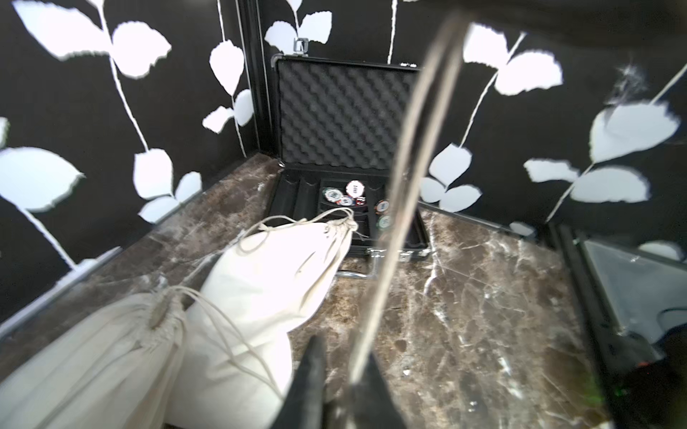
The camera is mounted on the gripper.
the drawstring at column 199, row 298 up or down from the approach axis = down
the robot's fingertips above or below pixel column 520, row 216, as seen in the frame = below
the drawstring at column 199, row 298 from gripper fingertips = 18.7 cm
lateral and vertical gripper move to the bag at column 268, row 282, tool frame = left 8.2 cm, then down 11.4 cm
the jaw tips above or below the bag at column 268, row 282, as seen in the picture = below
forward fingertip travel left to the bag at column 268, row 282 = 15.5 cm
